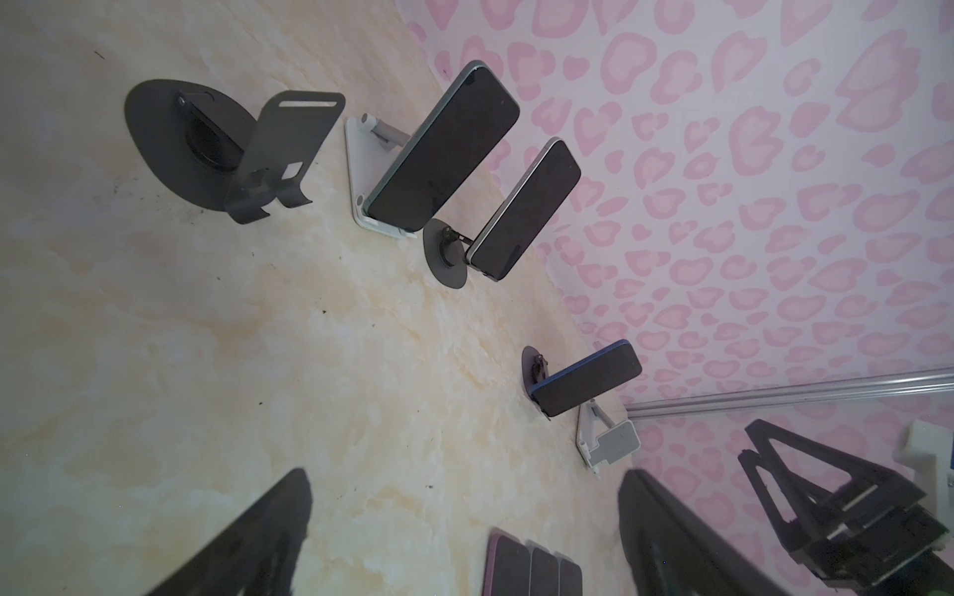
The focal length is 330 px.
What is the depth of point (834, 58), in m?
0.432
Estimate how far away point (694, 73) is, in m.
0.473
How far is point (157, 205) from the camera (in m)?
0.190
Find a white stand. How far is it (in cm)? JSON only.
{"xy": [375, 141], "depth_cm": 34.4}
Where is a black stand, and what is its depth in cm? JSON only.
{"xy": [445, 251], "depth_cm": 40.0}
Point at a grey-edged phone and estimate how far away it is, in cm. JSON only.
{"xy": [475, 112], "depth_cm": 26.1}
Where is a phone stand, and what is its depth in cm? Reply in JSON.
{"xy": [250, 158], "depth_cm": 18.1}
